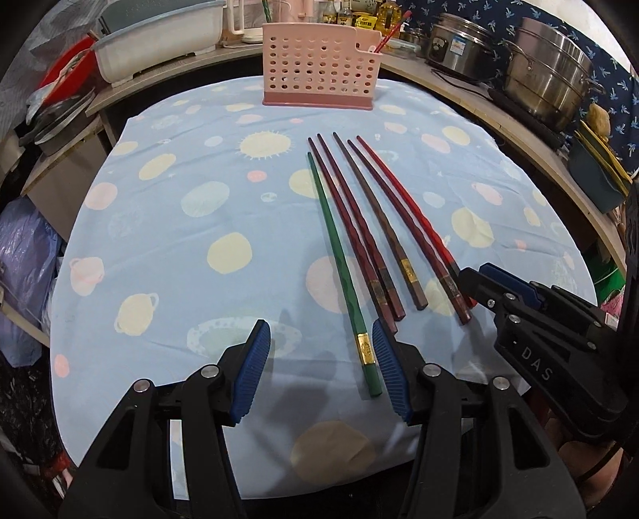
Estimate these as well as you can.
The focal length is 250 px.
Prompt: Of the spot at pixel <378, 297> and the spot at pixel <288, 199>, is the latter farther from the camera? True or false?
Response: true

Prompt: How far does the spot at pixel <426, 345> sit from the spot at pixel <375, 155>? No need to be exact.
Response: 21 cm

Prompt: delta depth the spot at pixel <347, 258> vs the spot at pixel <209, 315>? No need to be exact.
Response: 3 cm

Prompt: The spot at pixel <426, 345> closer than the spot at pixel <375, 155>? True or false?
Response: true

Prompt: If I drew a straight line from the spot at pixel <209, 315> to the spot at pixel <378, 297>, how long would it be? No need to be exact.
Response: 11 cm

